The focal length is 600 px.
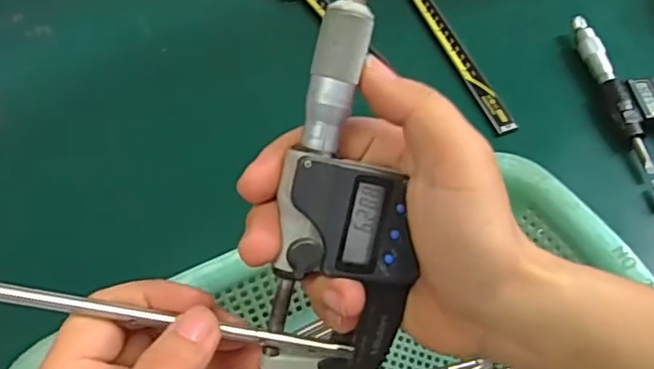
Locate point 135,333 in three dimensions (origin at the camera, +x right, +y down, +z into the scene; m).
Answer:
(-0.070, 0.055, 0.231)

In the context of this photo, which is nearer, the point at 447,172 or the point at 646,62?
the point at 447,172

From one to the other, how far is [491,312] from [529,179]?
0.442ft

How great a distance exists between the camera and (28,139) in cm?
47.8

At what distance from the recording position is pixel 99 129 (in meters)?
0.49

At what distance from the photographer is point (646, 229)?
15.17 inches

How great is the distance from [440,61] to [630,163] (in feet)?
0.55

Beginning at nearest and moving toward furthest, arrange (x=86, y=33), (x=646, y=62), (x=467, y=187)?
(x=467, y=187)
(x=646, y=62)
(x=86, y=33)

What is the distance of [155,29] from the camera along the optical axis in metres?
0.53

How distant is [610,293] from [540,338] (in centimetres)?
2.9

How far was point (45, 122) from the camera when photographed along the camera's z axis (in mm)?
486

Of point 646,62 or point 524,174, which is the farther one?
point 646,62

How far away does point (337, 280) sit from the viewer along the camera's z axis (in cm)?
21.2

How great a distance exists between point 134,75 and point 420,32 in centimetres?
24.2

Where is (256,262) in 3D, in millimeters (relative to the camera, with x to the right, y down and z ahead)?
(-23, 27, 208)

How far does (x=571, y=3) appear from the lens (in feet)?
1.73

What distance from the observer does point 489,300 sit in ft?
0.64

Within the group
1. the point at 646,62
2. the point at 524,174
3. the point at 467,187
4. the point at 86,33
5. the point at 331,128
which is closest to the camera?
the point at 467,187

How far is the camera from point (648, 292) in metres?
0.21

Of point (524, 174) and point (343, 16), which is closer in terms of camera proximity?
point (343, 16)

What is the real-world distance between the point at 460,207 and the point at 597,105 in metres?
0.30

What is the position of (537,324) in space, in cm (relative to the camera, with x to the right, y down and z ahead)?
(7.1, 4.7, 19.7)

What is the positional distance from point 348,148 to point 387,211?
0.097 ft
